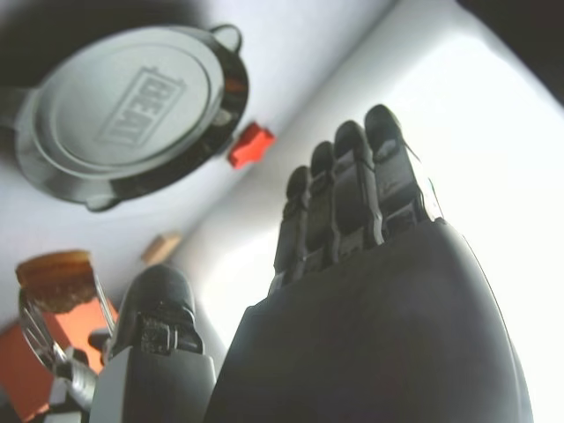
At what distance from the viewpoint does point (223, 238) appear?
44.3cm

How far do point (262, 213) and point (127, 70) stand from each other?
0.265 m

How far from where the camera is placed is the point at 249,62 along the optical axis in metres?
0.228

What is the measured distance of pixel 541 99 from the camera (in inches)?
11.91

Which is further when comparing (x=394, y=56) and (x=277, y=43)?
(x=394, y=56)

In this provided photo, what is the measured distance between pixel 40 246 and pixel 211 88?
19.6 centimetres

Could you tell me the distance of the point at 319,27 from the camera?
25.2 centimetres

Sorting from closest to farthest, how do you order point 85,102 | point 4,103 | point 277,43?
point 4,103, point 85,102, point 277,43

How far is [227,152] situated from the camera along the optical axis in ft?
1.034

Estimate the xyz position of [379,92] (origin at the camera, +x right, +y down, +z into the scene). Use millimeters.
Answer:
(90, -154, 336)

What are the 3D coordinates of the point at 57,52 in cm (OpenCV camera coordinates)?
(-11.3, -8.0, 13.1)

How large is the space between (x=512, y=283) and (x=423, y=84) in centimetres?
26.8

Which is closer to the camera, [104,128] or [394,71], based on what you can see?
[104,128]

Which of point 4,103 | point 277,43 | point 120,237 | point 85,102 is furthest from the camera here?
point 120,237

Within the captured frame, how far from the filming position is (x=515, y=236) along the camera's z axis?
34.7 cm

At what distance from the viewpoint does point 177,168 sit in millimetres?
261

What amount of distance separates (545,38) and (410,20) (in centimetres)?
14.4

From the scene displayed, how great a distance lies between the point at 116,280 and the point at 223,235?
157 mm

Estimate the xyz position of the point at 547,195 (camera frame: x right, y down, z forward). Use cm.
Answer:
(27.8, -3.4, 32.4)

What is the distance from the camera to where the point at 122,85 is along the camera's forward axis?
0.171 metres

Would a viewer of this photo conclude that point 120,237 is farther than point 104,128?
Yes

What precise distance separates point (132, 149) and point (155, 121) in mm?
29

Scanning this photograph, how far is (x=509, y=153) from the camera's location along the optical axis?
324 millimetres
